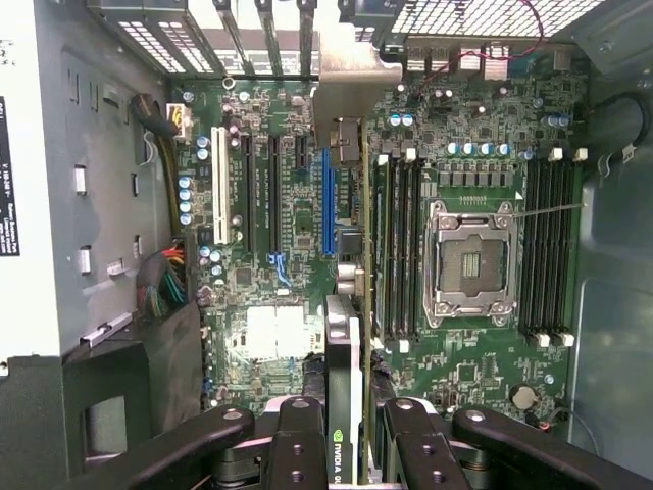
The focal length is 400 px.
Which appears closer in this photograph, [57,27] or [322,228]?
[57,27]

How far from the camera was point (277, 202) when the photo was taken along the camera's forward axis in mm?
311

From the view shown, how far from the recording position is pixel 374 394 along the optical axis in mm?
123

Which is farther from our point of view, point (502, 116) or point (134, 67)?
point (502, 116)

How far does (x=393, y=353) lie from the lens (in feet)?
1.086

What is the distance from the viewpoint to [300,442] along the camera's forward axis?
0.281ft

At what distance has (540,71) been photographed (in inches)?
12.18

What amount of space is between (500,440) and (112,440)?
18.4 cm

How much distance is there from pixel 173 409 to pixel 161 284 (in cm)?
7.9

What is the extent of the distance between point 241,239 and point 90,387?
6.11 inches

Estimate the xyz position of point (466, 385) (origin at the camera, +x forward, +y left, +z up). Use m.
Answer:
(0.338, -0.120, -0.115)

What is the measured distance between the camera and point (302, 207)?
31.4 cm

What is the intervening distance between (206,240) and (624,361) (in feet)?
1.045

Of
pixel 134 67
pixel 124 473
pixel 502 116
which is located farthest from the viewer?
pixel 502 116

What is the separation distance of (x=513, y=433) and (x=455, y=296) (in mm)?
242

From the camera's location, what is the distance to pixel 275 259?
31.1 cm

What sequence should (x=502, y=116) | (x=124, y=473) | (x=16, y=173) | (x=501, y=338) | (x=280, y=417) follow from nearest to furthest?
(x=124, y=473) → (x=280, y=417) → (x=16, y=173) → (x=502, y=116) → (x=501, y=338)

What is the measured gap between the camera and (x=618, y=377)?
0.949 feet

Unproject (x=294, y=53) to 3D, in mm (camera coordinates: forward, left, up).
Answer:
(256, 20, 126)

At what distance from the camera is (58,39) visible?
6.80 inches

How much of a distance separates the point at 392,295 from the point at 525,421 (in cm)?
16.4

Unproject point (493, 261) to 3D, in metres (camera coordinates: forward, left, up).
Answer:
(0.324, -0.136, -0.010)

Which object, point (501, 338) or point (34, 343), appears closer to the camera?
point (34, 343)
